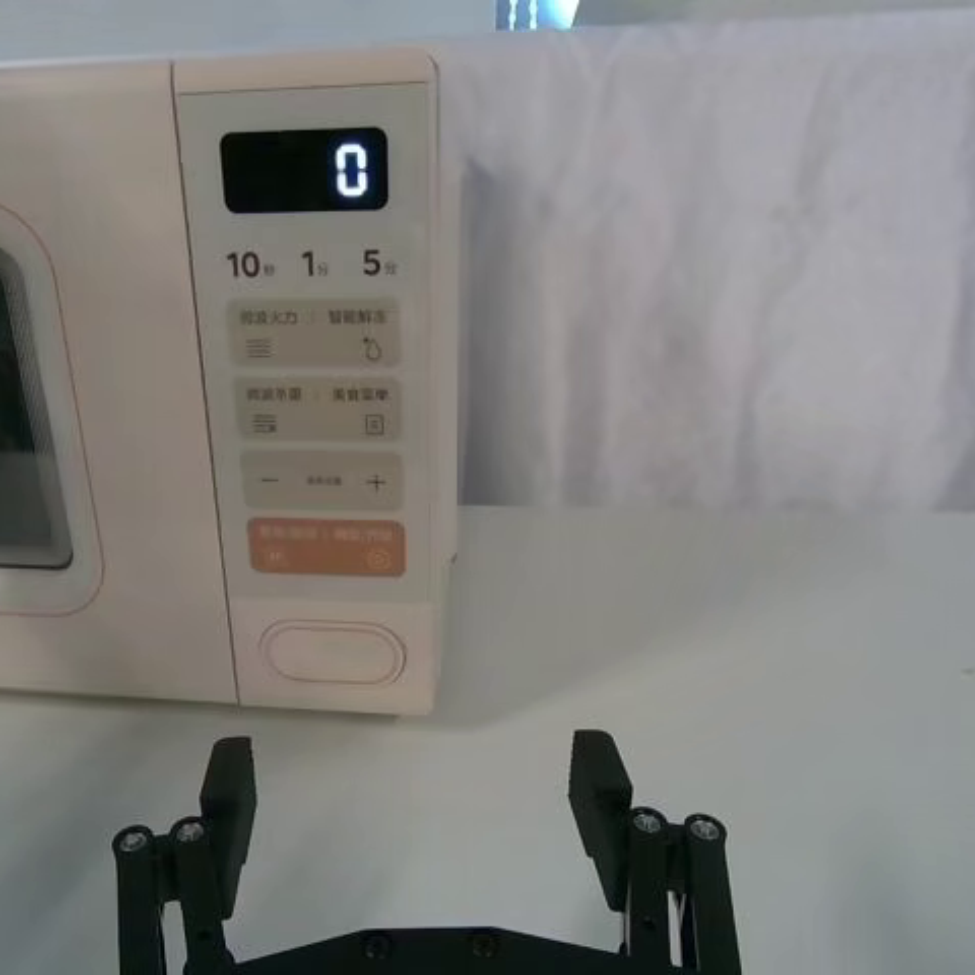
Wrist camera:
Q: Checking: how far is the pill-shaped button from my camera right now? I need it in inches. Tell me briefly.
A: Around 12.4 inches.
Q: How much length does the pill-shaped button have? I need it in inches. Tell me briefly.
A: Roughly 2.2 inches.
